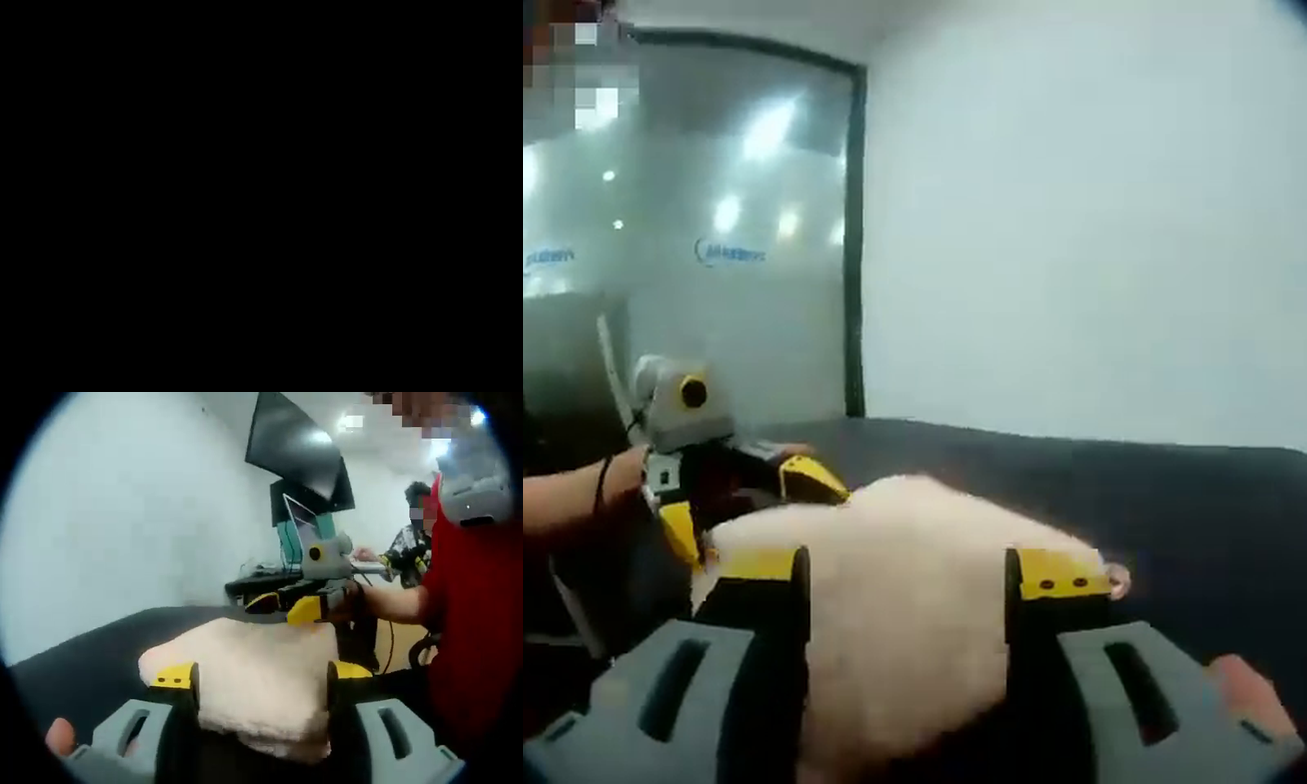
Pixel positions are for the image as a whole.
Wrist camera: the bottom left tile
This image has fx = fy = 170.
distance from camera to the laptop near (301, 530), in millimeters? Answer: Approximately 564 millimeters
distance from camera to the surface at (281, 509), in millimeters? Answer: Approximately 1044 millimeters
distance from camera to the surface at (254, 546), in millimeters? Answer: Approximately 1724 millimeters
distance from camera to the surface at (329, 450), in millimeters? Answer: Approximately 608 millimeters
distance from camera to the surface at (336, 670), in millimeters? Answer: Approximately 85 millimeters
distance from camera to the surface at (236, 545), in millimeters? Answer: Approximately 1358 millimeters
